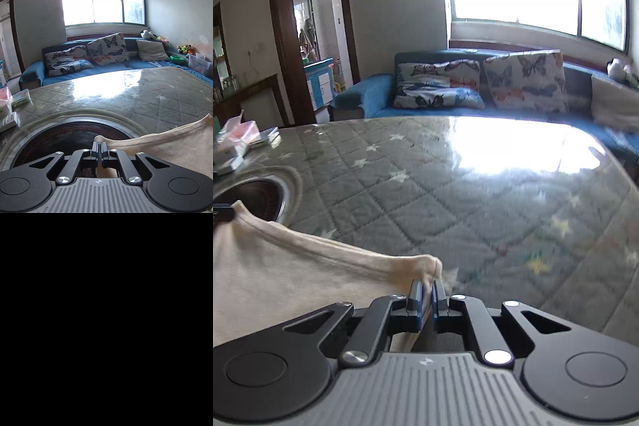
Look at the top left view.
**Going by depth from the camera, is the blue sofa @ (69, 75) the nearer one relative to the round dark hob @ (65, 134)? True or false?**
false

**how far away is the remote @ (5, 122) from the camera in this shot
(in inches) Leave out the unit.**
7.9

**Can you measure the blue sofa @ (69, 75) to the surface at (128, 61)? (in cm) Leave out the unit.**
97.0

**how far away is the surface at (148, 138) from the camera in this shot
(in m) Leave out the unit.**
0.162

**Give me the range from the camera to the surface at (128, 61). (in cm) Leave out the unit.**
178.4

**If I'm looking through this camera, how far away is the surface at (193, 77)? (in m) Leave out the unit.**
0.441

